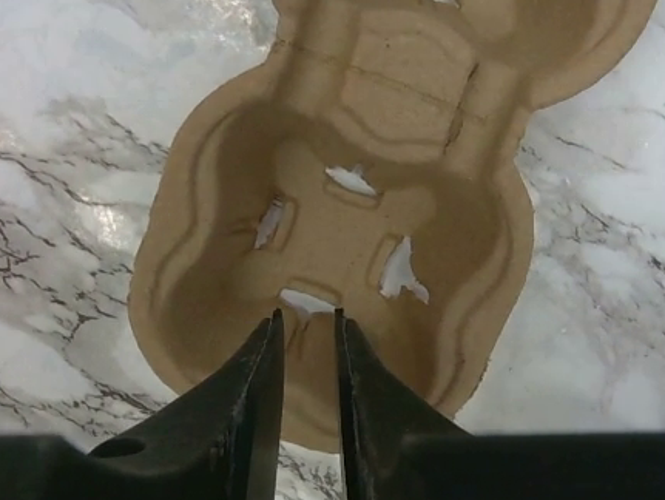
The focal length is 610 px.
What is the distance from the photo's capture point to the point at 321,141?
185 mm

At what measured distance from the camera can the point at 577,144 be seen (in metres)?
0.202

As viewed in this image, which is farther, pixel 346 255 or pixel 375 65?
pixel 346 255

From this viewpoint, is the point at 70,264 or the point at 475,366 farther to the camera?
the point at 70,264

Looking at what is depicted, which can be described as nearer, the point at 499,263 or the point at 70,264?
the point at 499,263

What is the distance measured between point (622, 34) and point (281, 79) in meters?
0.088

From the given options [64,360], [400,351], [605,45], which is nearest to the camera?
[605,45]

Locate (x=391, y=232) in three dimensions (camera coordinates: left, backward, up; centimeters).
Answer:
(-2.0, -20.9, 0.6)

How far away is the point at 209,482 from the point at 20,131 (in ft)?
0.602

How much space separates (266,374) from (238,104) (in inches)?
3.17

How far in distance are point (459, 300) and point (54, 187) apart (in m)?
0.142

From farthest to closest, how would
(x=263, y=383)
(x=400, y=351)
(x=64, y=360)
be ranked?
(x=64, y=360) → (x=400, y=351) → (x=263, y=383)

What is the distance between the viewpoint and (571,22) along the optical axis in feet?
0.530

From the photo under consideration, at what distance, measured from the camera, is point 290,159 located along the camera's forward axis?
203 millimetres

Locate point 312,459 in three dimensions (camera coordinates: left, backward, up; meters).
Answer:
(0.008, -0.232, -0.080)

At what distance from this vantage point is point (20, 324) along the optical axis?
22.2 cm

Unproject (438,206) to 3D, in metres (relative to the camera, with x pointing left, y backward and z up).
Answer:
(-0.035, -0.199, 0.014)

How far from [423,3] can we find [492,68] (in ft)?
0.103

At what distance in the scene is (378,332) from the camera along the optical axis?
0.697 ft

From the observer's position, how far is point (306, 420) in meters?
0.179

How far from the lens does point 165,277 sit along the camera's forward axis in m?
0.170

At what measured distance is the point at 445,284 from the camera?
0.593 ft
